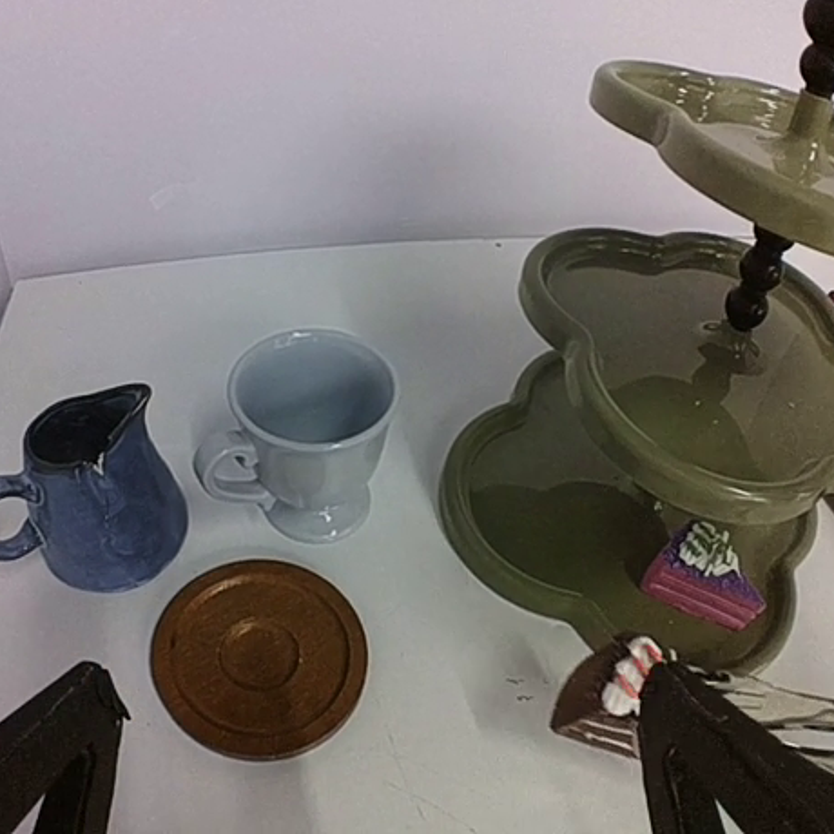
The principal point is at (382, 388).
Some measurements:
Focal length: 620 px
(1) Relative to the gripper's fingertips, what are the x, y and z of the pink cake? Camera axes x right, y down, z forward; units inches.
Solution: (7.0, 2.1, 8.4)
